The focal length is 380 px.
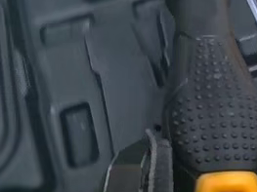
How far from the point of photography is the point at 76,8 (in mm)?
208

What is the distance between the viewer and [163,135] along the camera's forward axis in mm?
96

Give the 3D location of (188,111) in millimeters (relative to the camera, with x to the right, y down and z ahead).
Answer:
(14, 4, 90)

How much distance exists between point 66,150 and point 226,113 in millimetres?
104

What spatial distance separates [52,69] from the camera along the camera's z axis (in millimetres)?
194

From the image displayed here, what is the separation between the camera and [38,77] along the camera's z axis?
19.2cm

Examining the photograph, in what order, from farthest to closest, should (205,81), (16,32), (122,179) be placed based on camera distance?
(16,32), (205,81), (122,179)

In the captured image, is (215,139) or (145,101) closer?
(215,139)

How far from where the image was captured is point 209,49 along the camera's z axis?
9.9 cm

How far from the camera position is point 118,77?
0.174 m

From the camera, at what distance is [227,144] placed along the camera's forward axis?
0.083 meters

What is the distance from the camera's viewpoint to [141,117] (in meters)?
0.164

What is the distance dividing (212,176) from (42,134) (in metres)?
0.110

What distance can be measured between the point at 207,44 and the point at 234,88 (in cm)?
1.6

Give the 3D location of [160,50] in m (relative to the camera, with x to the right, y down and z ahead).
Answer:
(0.015, -0.022, 0.181)

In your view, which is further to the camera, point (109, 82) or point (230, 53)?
point (109, 82)

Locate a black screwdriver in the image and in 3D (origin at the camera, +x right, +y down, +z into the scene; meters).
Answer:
(207, 90), at (0.019, -0.001, 0.091)
